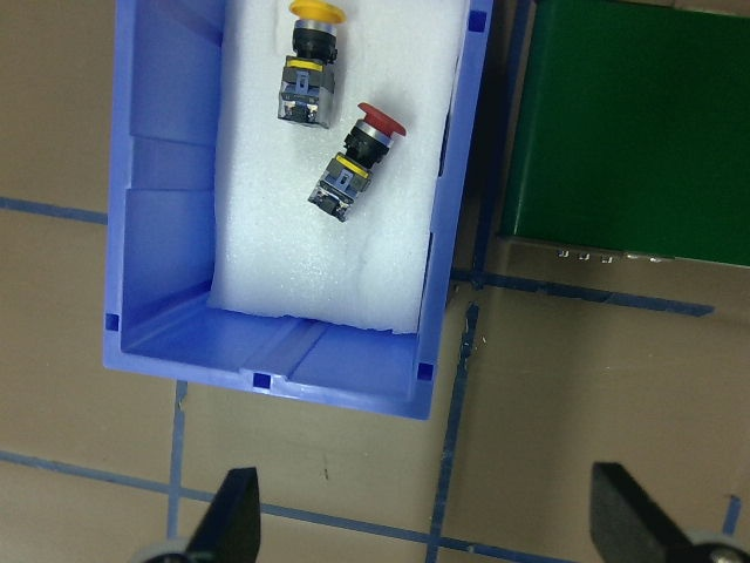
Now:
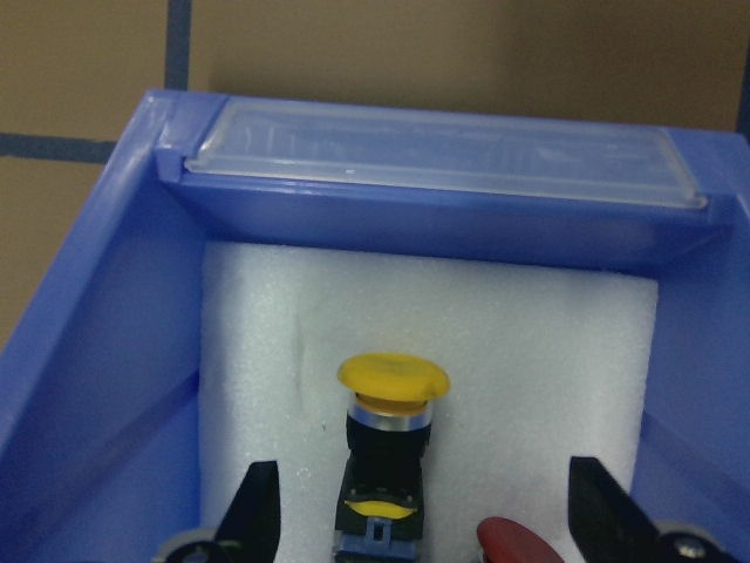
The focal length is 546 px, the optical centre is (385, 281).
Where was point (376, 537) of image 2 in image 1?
[301, 85]
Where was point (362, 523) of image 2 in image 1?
[294, 75]
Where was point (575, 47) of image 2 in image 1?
out of view
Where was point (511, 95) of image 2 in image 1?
out of view
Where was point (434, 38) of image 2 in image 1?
out of view
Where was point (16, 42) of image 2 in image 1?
out of view
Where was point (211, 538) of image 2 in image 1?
on the gripper
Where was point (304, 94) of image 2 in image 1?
out of view
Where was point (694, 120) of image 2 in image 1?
out of view
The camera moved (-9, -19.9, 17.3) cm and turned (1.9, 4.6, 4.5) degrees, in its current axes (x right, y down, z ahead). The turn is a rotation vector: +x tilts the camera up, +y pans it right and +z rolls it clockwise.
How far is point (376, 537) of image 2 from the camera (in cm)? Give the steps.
In image 1: (301, 85)
Lens distortion: small
With the camera's turn undone = (301, 85) rotated by (-1.9, -4.6, -4.5) degrees = (242, 111)
Disparity in y = 111 − 537 = -426 px
Pixels from centre = 111 − 281 = -170 px
Depth = (focal length × move down − pixels from centre × move ahead) ÷ disparity = (546 × (-19.9) − (-170) × 17.3) ÷ (-426) = (-10865.4 − (-2941)) ÷ (-426) = -7924.4 ÷ (-426) = 18.6 cm
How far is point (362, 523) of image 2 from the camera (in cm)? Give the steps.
In image 1: (294, 75)
Lens distortion: small
With the camera's turn undone = (294, 75) rotated by (-1.9, -4.6, -4.5) degrees = (234, 101)
Disparity in y = 101 − 523 = -422 px
Pixels from centre = 101 − 281 = -180 px
Depth = (focal length × move down − pixels from centre × move ahead) ÷ disparity = (546 × (-19.9) − (-180) × 17.3) ÷ (-422) = (-10865.4 − (-3114)) ÷ (-422) = -7751.4 ÷ (-422) = 18.4 cm
